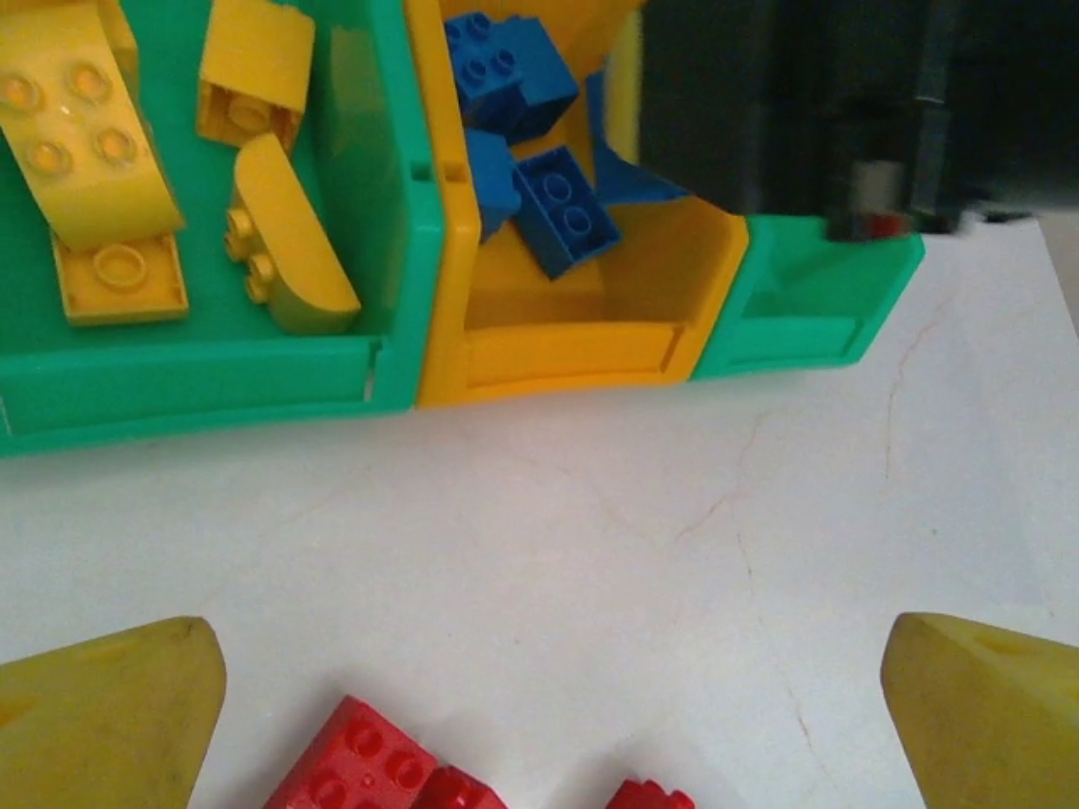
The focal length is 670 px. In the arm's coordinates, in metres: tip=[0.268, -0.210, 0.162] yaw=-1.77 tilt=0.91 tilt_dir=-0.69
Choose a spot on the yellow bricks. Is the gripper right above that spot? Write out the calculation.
Yellow bricks: at (76, 142)
Spot straight below the gripper: (318, 636)
Error right in the picture: about -0.086 m
Error up in the picture: about 0.127 m
Picture right, in the arm's axes = (cos(yaw), sin(yaw)) = (cos(-1.77), sin(-1.77)) = (-0.198, -0.980)
Picture up, in the arm's axes = (-sin(yaw), cos(yaw)) = (0.980, -0.198)
Move = error right * picture right + error up * picture up = -0.086 * (-0.198, -0.980) + 0.127 * (0.980, -0.198) = (0.141, 0.059) m
Goal = tip + move = (0.268, -0.210) + (0.141, 0.059) = (0.409, -0.151) m
Length of the move = sqrt(0.141^2 + 0.059^2) = 0.153 m
Lined up (within 0.02 m)? 0.153 >= 0.02, so no
